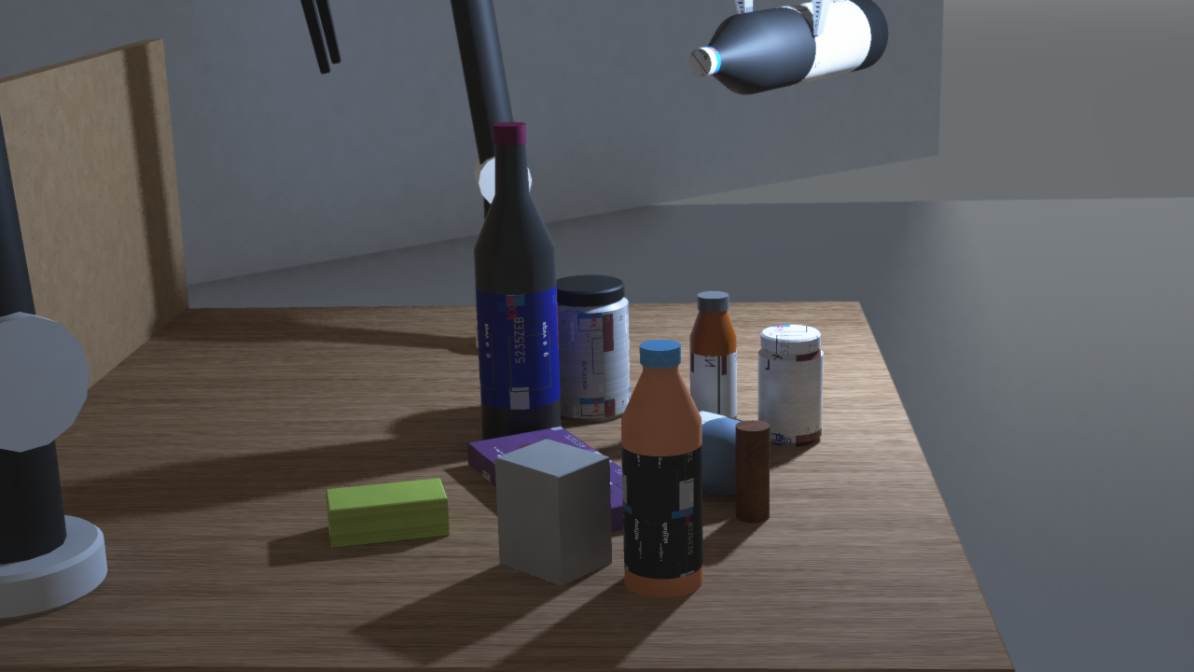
What's the range from the camera to the bottle at [661, 479]? No need to be exact.

1.1 metres

How far does the block at [387, 512] lie from the point of view of this shot? No need to be exact.

1.3 metres

Say how far the jar at [791, 385] is from the block at [387, 512]. No need to be exact.

0.4 metres

Is the jar at [791, 385] at less than 3 metres from the camera? True or false?

True

Check whether the distance from the camera to the surface at [449, 7] is below 3 metres. True or false?

False

